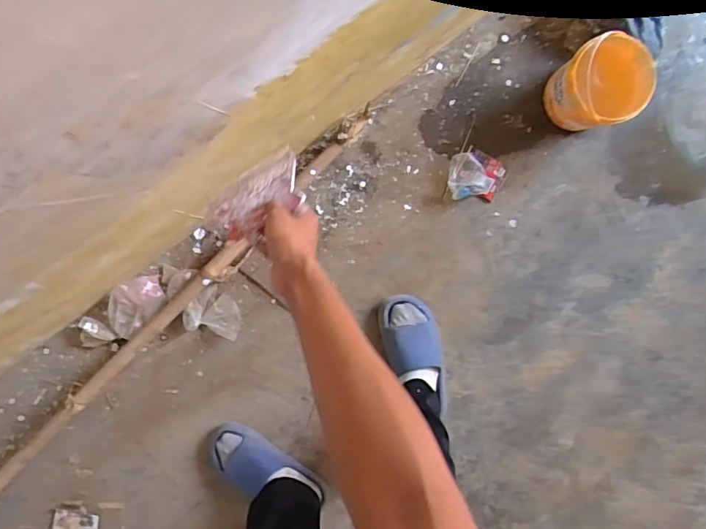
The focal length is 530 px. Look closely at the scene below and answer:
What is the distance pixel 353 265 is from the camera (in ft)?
3.749

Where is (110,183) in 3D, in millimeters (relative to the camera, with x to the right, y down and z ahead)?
(-230, -77, 501)

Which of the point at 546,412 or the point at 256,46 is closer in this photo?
the point at 256,46

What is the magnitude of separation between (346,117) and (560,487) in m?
0.946

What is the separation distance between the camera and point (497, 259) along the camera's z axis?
3.787ft

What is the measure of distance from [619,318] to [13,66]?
120.3 cm

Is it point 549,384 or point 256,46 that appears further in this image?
point 549,384

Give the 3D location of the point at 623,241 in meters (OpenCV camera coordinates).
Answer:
(0.589, -0.050, 1.143)

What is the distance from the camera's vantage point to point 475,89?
3.642 ft

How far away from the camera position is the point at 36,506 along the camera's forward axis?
1.163 meters

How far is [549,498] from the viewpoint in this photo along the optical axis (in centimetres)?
119.1

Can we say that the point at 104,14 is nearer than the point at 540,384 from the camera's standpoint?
Yes

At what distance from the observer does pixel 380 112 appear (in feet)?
3.617

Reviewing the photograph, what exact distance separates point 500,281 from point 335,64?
2.184ft

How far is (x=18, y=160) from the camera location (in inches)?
13.94

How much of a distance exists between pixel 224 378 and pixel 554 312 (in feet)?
2.425

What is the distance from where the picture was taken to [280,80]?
0.569 meters

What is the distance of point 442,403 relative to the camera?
3.692 ft

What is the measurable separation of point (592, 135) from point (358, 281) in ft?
1.924

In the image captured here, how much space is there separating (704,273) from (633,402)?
1.063 feet

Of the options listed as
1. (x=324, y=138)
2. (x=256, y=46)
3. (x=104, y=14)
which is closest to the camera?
(x=104, y=14)

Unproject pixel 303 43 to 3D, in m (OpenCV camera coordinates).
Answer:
(-0.048, -0.216, 0.515)

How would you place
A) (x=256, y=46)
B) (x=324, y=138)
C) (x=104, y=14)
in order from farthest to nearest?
1. (x=324, y=138)
2. (x=256, y=46)
3. (x=104, y=14)
